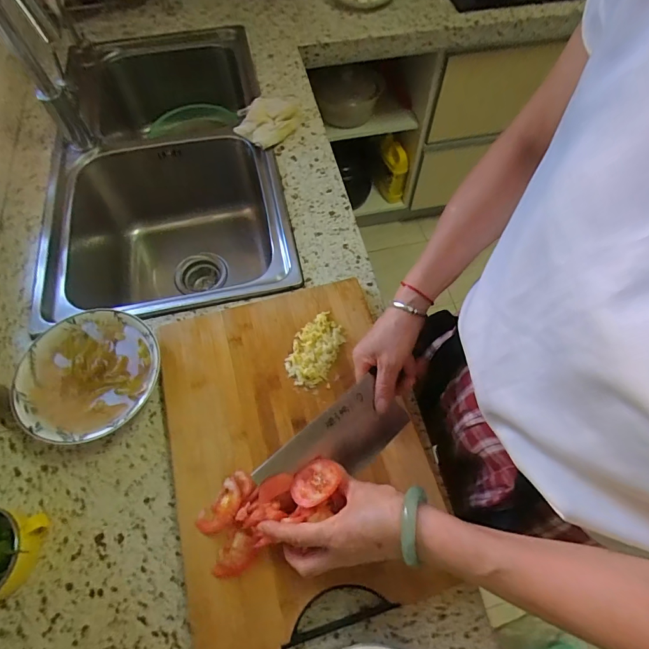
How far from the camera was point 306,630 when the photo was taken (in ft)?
1.415

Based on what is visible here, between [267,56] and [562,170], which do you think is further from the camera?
[267,56]

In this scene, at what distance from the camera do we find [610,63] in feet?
0.727

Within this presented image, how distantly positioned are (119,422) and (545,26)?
1299mm

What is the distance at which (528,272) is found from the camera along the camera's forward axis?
28.0 cm

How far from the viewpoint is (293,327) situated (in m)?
0.565

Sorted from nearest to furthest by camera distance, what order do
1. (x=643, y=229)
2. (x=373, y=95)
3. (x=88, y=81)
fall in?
(x=643, y=229) → (x=88, y=81) → (x=373, y=95)

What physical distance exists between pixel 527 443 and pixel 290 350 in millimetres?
313

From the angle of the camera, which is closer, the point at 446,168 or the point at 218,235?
the point at 218,235

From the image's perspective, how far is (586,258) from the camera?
223 mm

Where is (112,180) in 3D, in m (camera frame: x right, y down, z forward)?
(-0.421, -0.288, 0.810)

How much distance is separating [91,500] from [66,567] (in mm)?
68

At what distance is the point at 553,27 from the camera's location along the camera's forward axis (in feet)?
3.324

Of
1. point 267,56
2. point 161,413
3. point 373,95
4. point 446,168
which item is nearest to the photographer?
point 161,413

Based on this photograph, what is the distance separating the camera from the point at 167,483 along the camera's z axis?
50.2 cm

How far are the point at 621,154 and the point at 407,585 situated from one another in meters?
0.431

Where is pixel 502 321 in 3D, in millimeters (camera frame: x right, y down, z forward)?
(142, -3, 321)

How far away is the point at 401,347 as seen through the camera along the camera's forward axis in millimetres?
444

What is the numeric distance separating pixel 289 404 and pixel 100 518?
25.3cm

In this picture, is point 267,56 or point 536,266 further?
point 267,56

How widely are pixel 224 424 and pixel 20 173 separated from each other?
630 millimetres

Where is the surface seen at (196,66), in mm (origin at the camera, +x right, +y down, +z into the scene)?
(-314, -633, 983)

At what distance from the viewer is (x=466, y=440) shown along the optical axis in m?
0.453
